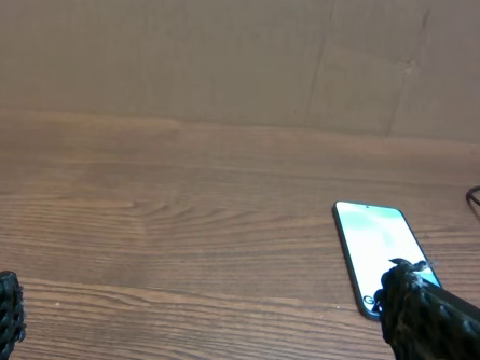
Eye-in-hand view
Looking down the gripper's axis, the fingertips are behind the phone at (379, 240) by 21.7 cm.
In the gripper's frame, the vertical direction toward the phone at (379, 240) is down.
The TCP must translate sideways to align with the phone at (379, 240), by 19.2 cm right.
